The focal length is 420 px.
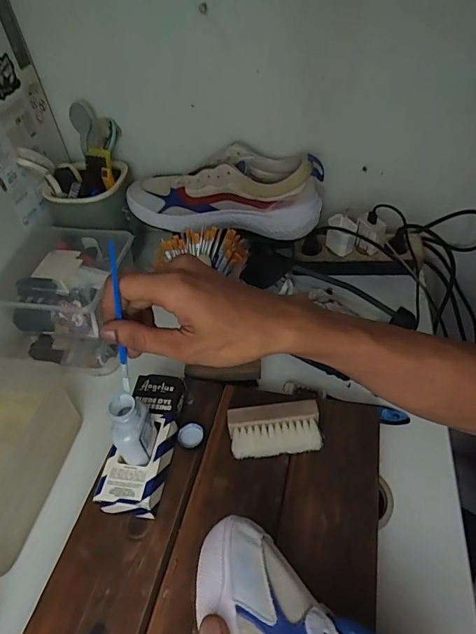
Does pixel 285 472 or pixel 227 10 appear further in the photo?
pixel 227 10

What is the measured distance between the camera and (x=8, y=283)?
23.49 inches

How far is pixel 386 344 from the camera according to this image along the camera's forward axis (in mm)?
333

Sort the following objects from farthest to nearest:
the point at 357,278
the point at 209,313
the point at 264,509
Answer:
the point at 357,278 > the point at 264,509 > the point at 209,313

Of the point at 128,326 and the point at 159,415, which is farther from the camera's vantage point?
the point at 159,415

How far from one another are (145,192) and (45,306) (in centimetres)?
23.2

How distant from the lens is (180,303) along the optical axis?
0.289 meters

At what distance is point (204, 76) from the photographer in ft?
2.244

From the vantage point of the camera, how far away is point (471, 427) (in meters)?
0.367

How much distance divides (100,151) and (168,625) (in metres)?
0.622

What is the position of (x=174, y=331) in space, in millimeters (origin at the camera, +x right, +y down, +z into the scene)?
(-46, 10, 309)

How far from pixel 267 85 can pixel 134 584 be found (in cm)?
68.5

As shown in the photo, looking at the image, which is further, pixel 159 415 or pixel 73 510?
pixel 73 510

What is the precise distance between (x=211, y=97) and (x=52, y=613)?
0.742 m

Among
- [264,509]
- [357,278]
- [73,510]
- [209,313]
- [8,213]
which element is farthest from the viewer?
[357,278]

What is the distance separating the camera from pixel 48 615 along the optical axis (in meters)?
0.368

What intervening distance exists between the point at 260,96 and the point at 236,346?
558 millimetres

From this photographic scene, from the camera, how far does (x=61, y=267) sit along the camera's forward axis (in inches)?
23.08

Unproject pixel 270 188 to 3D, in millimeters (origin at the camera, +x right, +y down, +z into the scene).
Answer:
(46, -180, 595)

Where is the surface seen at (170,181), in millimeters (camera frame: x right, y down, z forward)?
(-101, -203, 637)

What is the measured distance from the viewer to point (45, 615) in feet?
1.208

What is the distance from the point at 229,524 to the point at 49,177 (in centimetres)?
57.5

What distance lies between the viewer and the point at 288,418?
0.442 metres
